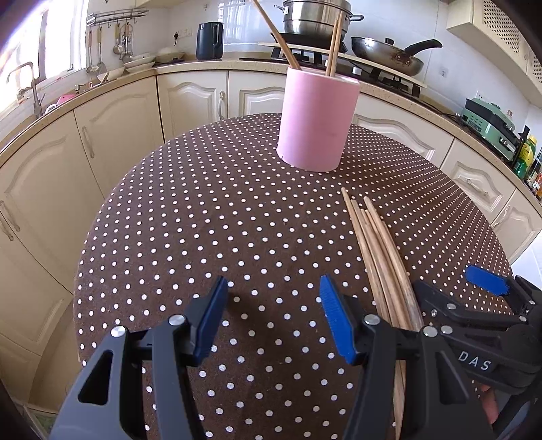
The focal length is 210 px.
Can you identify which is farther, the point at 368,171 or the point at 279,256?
the point at 368,171

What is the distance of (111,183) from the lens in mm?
702

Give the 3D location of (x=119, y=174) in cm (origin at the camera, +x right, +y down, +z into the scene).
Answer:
(-69.0, -23.4, 72.9)

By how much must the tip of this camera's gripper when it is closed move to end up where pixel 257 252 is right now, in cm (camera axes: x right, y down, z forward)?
(-1.1, -1.6, 1.8)

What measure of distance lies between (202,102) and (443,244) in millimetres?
898

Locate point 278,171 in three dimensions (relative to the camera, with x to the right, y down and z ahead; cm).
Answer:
(0.6, -6.1, 22.2)

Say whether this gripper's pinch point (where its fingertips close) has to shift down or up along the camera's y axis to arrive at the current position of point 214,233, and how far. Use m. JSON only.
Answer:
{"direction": "up", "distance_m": 0.030}

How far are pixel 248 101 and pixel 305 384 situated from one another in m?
0.791

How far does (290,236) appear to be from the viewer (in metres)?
0.161

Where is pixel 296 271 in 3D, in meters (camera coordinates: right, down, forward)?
(0.017, 0.031, 0.141)

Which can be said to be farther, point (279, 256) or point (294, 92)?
point (294, 92)

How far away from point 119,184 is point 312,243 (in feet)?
0.699

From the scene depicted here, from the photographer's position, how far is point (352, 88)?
0.524 ft

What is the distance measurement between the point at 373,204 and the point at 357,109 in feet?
1.658

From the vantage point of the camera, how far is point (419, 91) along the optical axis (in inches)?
23.07

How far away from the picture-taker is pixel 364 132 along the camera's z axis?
0.359 meters

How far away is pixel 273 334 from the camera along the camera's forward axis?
0.110 meters

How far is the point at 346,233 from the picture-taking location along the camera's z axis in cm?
17.0

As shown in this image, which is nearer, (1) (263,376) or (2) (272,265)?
(1) (263,376)

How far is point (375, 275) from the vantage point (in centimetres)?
14.0

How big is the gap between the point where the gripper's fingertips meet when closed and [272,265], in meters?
0.014

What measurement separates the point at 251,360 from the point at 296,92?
22.3cm

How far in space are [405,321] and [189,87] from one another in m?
0.956

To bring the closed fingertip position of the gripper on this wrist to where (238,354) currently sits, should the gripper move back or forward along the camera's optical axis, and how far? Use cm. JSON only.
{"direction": "back", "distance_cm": 3.1}

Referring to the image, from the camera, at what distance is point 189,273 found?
13.0cm

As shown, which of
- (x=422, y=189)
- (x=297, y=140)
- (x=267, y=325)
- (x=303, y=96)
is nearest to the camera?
(x=267, y=325)

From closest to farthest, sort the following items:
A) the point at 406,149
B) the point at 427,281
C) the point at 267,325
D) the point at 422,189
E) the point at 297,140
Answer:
the point at 267,325 < the point at 427,281 < the point at 297,140 < the point at 422,189 < the point at 406,149
